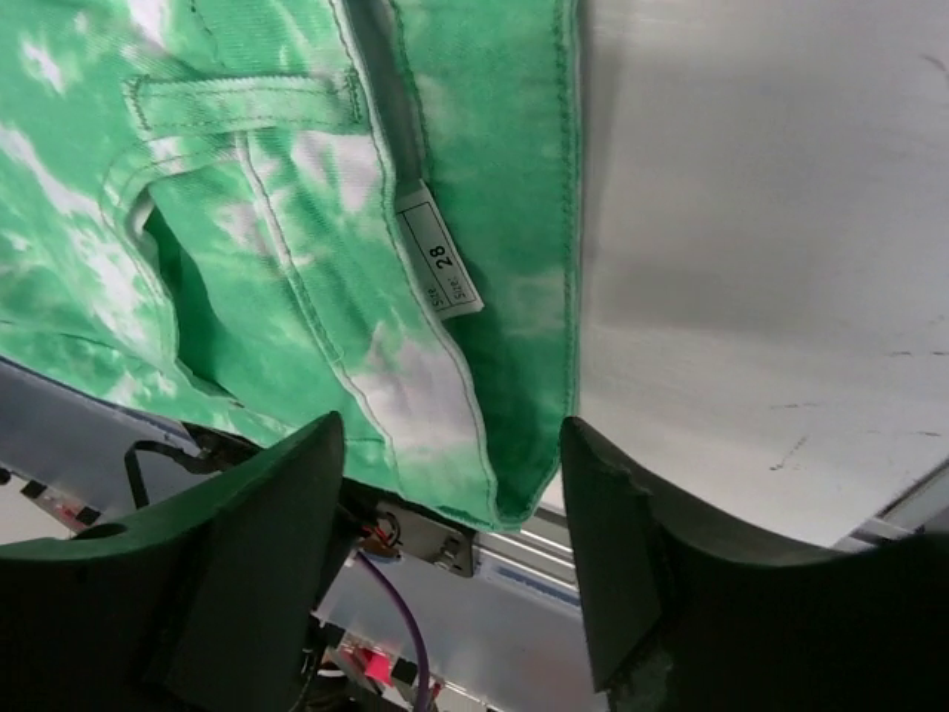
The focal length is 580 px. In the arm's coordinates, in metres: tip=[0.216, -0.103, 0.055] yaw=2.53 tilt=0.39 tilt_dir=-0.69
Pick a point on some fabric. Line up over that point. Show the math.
Fabric: at (209, 156)
Where the gripper would land: (493, 349)
Error right in the image ≈ -0.071 m
Error up in the image ≈ 0.050 m
Image right, in the arm's axes = (cos(yaw), sin(yaw)) = (cos(2.53), sin(2.53)) = (-0.819, 0.574)
Image up, in the arm's axes = (-sin(yaw), cos(yaw)) = (-0.574, -0.819)
Move = error right * image right + error up * image up = -0.071 * (-0.819, 0.574) + 0.050 * (-0.574, -0.819) = (0.029, -0.082) m
Target = tip + move = (0.216, -0.103) + (0.029, -0.082) = (0.245, -0.185) m
Distance to move = sqrt(0.029^2 + (-0.082)^2) = 0.087 m
Already lined up (within 0.02 m)? 0.087 >= 0.02, so no
